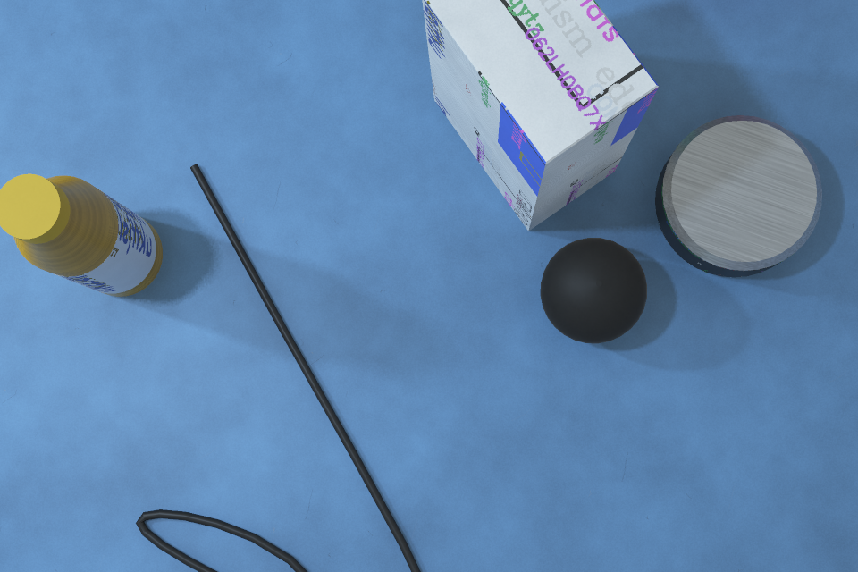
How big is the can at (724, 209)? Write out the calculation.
True size ≈ 8.8 cm
Edge pixels: (679, 255), (797, 138)
Size in the image = √((797 − 679)² + (255 − 138)²) = 166 px
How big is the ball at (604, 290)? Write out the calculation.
True size ≈ 5.5 cm
Edge pixels: (541, 290), (646, 290)
Size in the image = 646 − 541 = 105 px
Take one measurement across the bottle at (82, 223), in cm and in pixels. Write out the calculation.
True size ≈ 4.5 cm
Edge pixels: (61, 276), (96, 189)
Size in the image = √((96 − 61)² + (276 − 189)²) = 94 px
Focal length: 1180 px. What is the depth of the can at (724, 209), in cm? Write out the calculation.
Depth = focal length × true size / size in the image = 1180 × 8.8 / 166 = 62.6 cm
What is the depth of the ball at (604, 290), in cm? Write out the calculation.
Depth = focal length × true size / size in the image = 1180 × 5.5 / 105 = 61.8 cm
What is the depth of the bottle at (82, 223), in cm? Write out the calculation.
Depth = focal length × true size / size in the image = 1180 × 4.5 / 94 = 56.5 cm
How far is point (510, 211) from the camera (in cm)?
66.6
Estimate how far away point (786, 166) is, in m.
0.628
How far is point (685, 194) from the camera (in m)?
0.628
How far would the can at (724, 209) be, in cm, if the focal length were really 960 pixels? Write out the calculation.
Depth = focal length × true size / size in the image = 960 × 8.8 / 166 = 50.9 cm
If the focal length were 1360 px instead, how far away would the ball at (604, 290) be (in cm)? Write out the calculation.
Depth = focal length × true size / size in the image = 1360 × 5.5 / 105 = 71.2 cm
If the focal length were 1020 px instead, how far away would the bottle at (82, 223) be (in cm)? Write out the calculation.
Depth = focal length × true size / size in the image = 1020 × 4.5 / 94 = 48.8 cm
